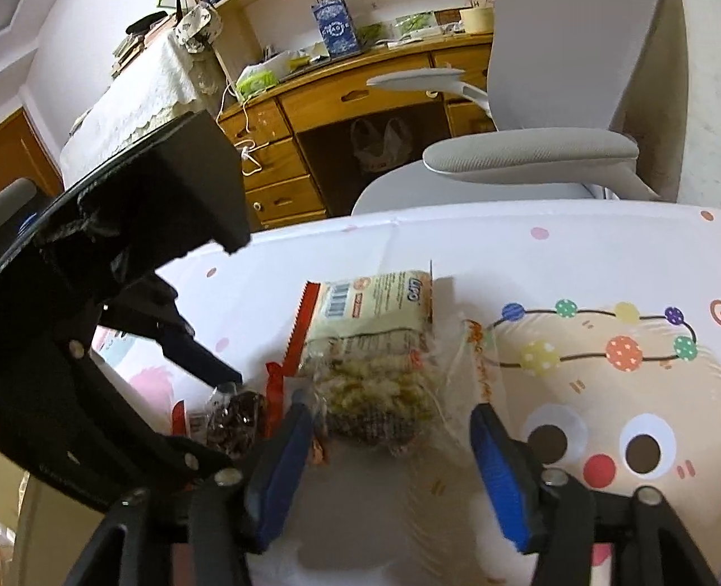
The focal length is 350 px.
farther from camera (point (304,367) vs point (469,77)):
Point (469,77).
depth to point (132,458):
0.098 meters.
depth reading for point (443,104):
0.846 meters.
